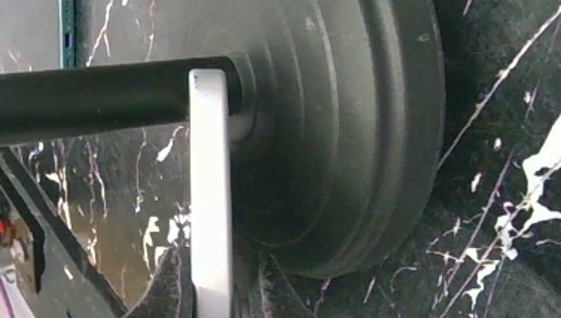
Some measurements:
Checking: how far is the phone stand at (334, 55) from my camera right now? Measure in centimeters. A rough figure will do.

15 centimeters

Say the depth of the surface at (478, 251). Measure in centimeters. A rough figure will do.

17 centimeters

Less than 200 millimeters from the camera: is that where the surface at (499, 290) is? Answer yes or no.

Yes

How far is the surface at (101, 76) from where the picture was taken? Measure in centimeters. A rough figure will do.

15 centimeters

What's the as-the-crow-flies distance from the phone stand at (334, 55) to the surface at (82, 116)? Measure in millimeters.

60 millimeters

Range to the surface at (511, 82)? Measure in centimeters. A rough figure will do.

15 centimeters

